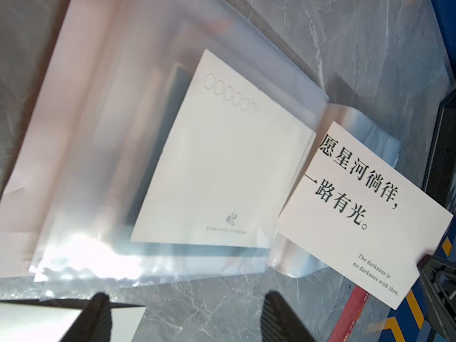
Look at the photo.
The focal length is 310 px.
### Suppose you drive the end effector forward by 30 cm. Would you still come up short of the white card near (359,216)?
No

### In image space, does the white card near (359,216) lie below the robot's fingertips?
No

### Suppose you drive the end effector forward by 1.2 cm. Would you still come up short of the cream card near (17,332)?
Yes

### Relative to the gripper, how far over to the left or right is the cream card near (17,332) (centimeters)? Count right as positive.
-7.9

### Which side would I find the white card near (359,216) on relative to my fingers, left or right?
right

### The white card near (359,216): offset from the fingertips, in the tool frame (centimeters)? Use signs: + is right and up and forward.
(14.1, -8.4, 13.7)

